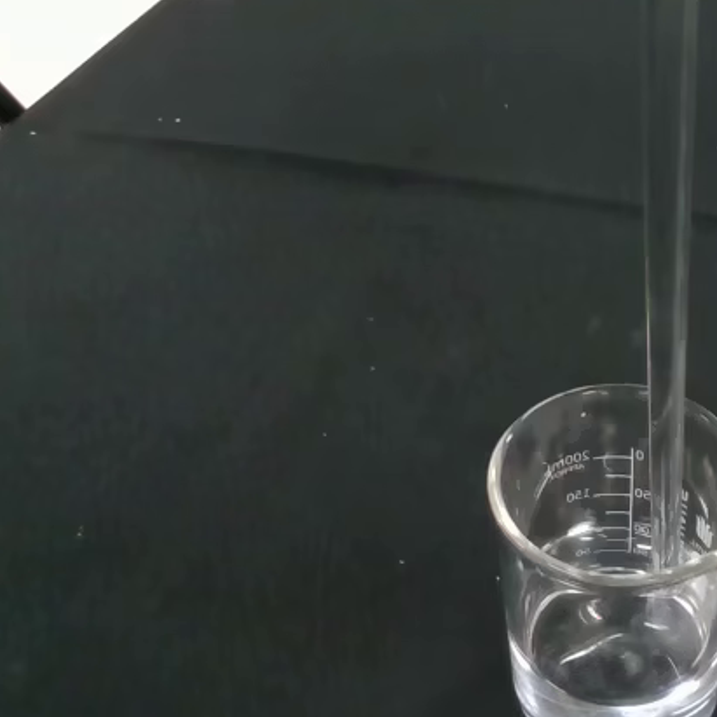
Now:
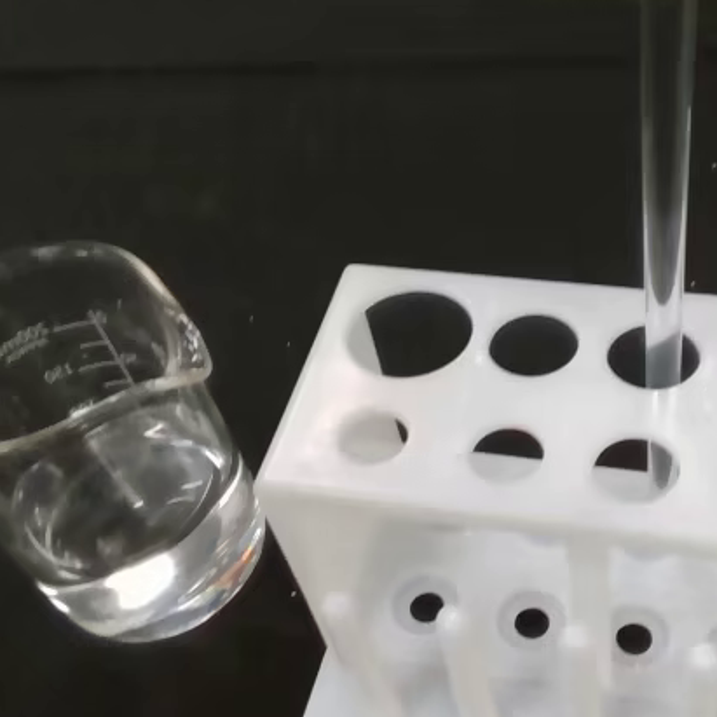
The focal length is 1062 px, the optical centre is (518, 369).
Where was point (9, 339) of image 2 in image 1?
[560, 460]
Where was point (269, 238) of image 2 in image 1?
[704, 385]
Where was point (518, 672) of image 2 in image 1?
out of view
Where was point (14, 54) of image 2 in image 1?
[463, 167]
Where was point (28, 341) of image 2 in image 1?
[574, 463]
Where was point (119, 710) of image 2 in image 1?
out of view
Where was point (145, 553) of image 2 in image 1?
[644, 689]
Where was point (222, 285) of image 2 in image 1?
hidden
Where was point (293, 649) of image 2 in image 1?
out of view
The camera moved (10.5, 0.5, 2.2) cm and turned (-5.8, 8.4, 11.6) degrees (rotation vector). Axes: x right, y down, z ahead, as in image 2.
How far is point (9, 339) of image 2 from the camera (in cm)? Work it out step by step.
Same point in image 1: (560, 460)
Lens distortion: small
Without the rotation = (560, 460) rotated by (5.8, -8.4, -11.6) degrees = (412, 358)
Parallax in x = 412 - 9 = 403 px
Pixels from centre = 412 - 518 = -106 px
Depth = (focal length × move right - pixels from centre × move ahead) / parallax = (1062 × 10.5 - (-106) × 2.2) / 403 = (11151 - (-233.2)) / 403 = 11384.2 / 403 = 28.2 cm
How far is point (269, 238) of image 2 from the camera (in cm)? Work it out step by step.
Same point in image 1: (704, 385)
Lens distortion: small
Without the rotation = (704, 385) rotated by (5.8, -8.4, -11.6) degrees = (536, 257)
Parallax in x = 536 - 269 = 267 px
Pixels from centre = 536 - 518 = 18 px
Depth = (focal length × move right - pixels from centre × move ahead) / parallax = (1062 × 10.5 - 18 × 2.2) / 267 = (11151 - 39.6) / 267 = 11111.4 / 267 = 41.6 cm
